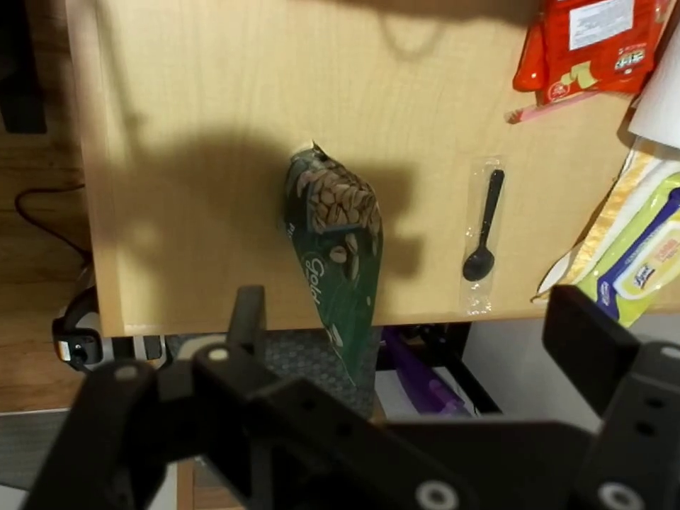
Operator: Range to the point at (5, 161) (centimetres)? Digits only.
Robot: 114.6
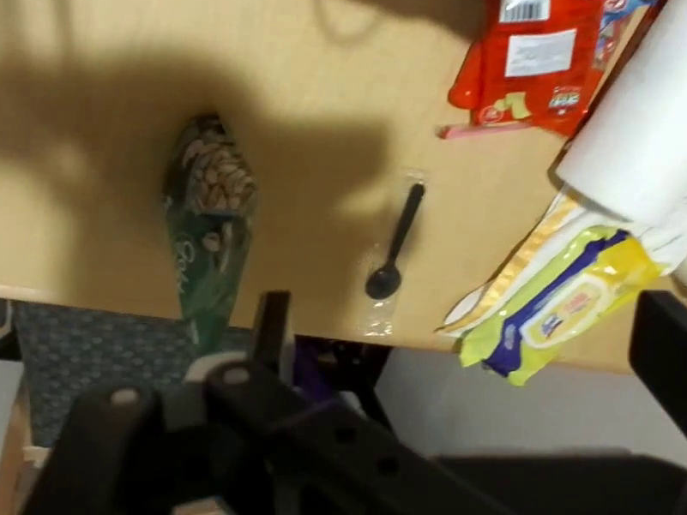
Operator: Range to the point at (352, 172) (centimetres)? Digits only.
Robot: 59.0
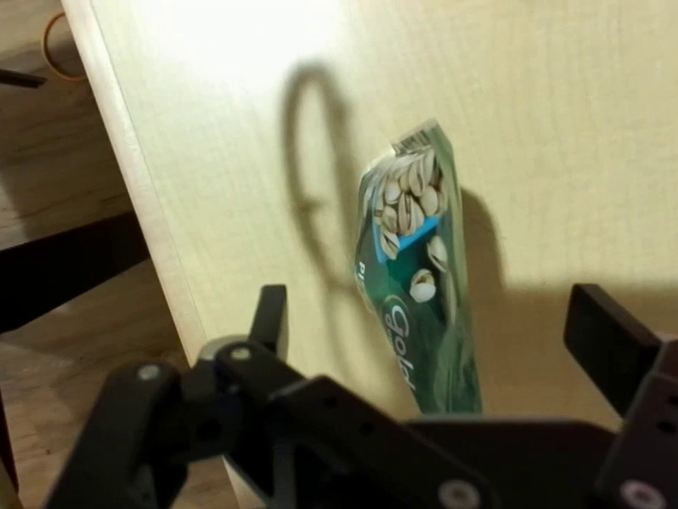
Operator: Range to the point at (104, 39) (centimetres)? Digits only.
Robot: 33.7
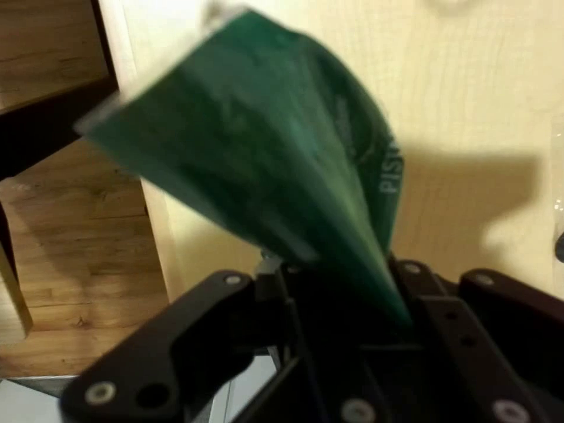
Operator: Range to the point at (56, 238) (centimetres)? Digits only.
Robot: 133.6
